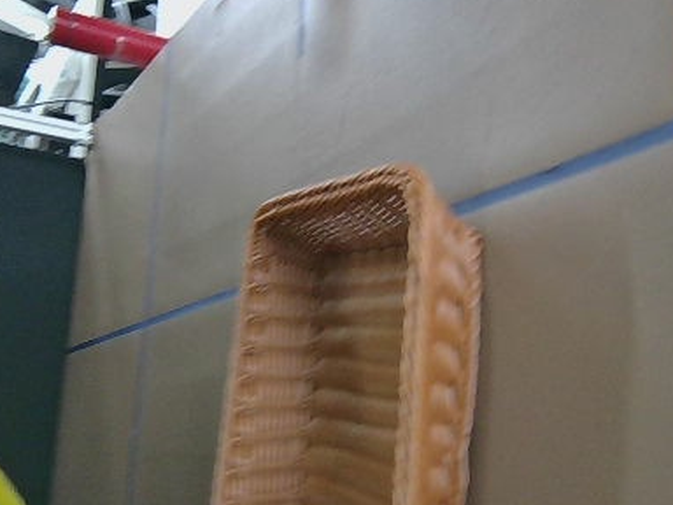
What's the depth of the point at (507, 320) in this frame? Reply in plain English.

I'd estimate 47.6cm.

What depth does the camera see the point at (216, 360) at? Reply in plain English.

About 83.8cm.

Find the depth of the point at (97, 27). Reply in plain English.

Its depth is about 133.8cm.

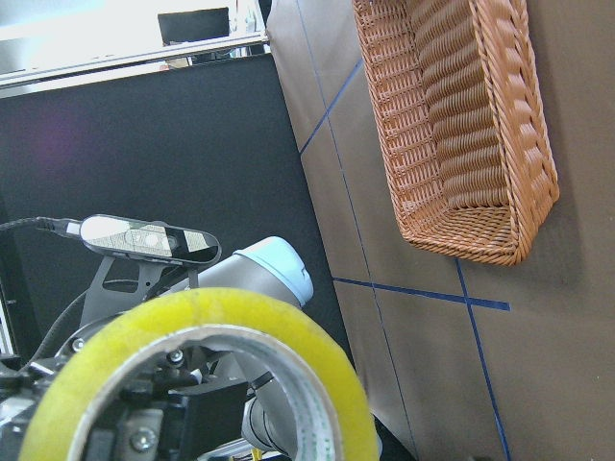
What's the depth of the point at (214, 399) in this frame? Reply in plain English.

I'd estimate 18.3cm.

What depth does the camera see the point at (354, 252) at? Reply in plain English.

About 106.1cm.

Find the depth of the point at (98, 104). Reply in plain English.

Its depth is about 130.0cm.

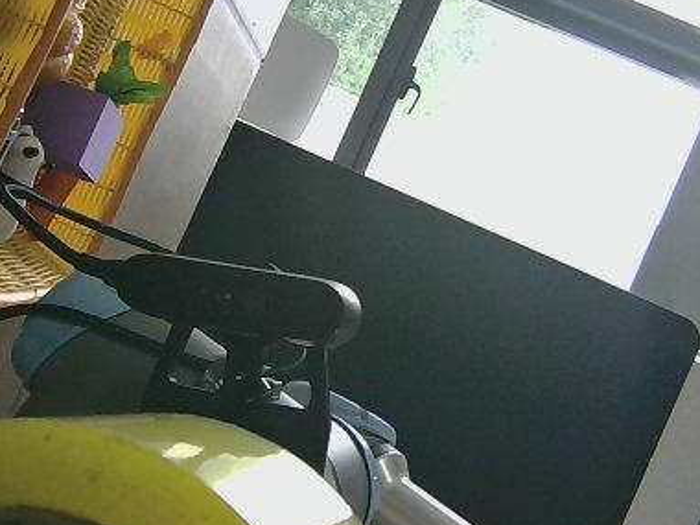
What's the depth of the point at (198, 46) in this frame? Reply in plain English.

I'd estimate 104.0cm.

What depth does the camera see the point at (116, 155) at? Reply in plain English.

About 79.4cm.

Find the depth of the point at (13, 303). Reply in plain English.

Its depth is about 67.4cm.

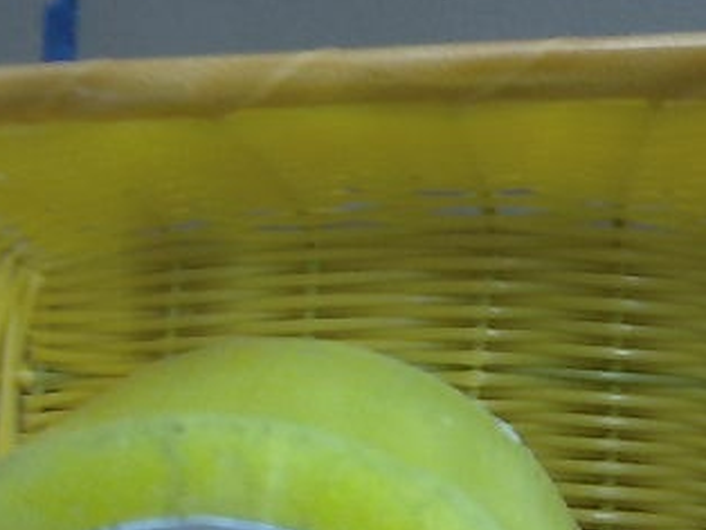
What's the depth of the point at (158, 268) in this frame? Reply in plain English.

I'd estimate 26.8cm.

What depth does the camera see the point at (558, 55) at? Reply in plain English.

About 18.2cm.

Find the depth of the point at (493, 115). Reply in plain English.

Its depth is about 19.6cm.

